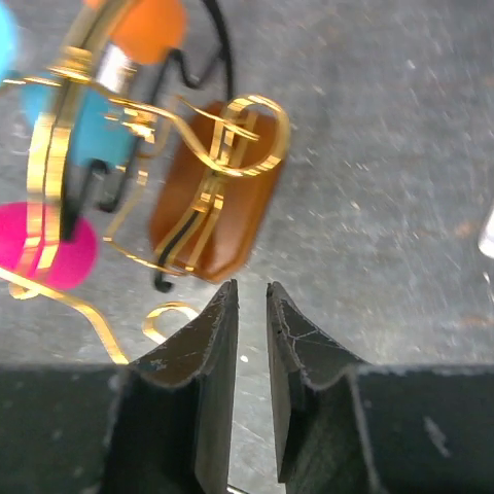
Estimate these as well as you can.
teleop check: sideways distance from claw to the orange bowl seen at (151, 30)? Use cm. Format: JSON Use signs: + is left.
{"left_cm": 10.1}
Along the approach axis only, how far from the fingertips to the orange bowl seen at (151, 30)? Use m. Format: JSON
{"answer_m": 0.338}
